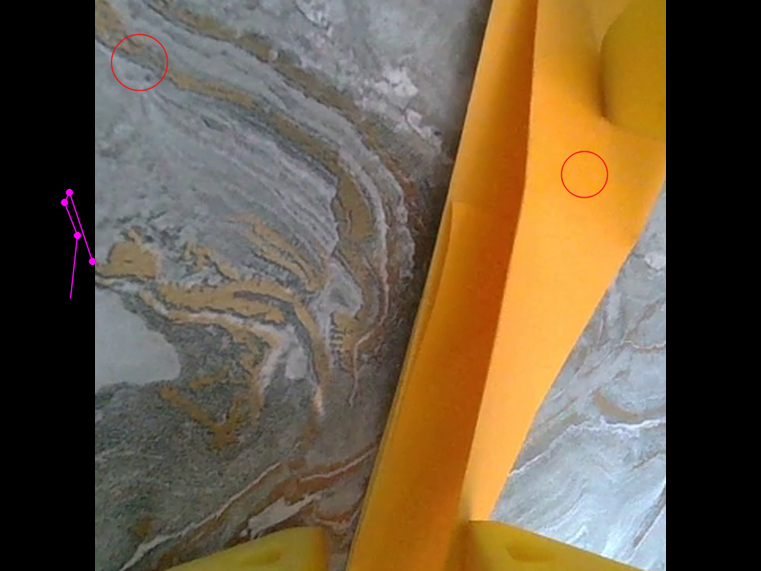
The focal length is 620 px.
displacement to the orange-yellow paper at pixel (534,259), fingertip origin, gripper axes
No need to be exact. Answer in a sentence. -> Head 2 cm to the right, 4 cm up and 3 cm forward.
